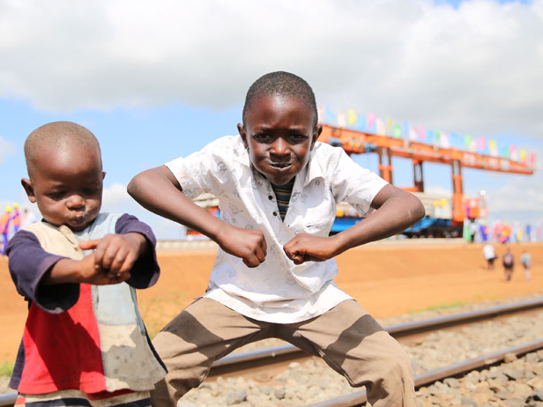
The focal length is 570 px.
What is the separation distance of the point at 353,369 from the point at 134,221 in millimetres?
1209

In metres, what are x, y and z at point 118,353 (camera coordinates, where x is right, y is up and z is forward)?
(-0.51, -0.50, 1.88)

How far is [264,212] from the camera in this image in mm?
2586

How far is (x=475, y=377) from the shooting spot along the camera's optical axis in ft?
17.7

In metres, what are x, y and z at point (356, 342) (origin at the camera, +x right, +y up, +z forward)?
(0.37, -0.61, 2.52)

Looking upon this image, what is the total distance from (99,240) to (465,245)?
2617cm

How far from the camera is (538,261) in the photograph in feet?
91.8

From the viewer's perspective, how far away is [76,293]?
1776mm

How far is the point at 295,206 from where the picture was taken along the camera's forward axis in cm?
263

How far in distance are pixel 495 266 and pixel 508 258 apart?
6283 millimetres

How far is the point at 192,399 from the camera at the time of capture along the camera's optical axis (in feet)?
15.5

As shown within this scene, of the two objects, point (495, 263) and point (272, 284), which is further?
point (495, 263)

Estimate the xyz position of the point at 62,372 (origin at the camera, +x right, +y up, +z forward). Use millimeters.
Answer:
(-694, -559, 1856)

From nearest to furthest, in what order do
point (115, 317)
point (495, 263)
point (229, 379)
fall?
point (115, 317), point (229, 379), point (495, 263)

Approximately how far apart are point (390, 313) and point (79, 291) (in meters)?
10.7

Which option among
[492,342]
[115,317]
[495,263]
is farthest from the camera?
[495,263]

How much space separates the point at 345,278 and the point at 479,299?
15.2 feet

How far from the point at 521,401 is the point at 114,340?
12.5ft

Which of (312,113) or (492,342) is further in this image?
(492,342)

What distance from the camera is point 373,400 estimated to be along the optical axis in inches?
99.5

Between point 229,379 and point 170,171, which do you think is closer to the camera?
point 170,171

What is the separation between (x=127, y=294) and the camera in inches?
77.8

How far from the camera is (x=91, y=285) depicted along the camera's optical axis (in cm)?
196
